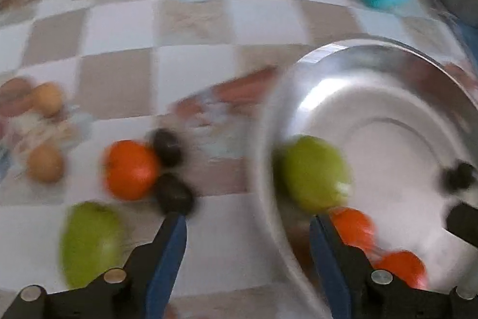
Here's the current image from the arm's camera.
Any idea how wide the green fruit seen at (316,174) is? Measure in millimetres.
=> 39 mm
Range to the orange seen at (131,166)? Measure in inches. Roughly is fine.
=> 6 in
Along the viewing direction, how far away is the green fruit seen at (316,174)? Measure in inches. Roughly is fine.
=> 7 in
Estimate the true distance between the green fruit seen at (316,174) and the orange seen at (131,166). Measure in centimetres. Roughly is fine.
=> 10 cm
